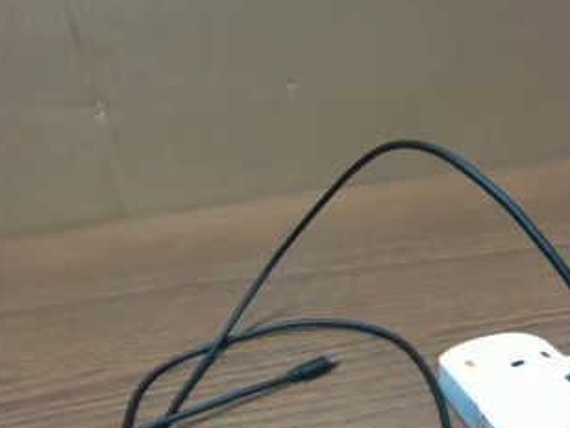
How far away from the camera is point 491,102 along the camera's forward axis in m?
0.611

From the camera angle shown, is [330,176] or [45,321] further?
[330,176]

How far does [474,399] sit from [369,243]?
229 mm

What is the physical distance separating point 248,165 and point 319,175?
0.074 metres

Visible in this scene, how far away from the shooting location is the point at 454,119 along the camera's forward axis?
0.617 metres

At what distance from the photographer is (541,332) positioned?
14.95 inches

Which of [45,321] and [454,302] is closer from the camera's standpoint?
[454,302]

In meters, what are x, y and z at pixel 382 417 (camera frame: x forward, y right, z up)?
(0.332, 0.054, -0.114)

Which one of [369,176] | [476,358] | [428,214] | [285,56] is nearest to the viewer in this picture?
[476,358]

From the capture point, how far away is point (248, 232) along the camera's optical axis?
0.566m

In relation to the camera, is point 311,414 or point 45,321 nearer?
point 311,414

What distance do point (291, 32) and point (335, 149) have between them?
0.124 meters

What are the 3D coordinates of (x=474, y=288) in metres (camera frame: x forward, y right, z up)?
(0.432, 0.135, -0.053)

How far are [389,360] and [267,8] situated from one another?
0.353 metres

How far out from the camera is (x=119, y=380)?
15.47 inches

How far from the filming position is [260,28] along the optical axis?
0.577 meters

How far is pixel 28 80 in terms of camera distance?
1.934 ft

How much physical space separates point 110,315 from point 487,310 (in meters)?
0.283

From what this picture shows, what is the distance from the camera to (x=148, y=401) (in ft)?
1.218

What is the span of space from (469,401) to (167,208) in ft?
1.377

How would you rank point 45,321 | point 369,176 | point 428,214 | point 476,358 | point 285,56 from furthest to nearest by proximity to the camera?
1. point 369,176
2. point 285,56
3. point 428,214
4. point 45,321
5. point 476,358

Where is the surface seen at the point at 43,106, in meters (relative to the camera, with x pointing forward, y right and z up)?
(0.600, -0.243, 0.108)

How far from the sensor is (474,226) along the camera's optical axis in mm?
513
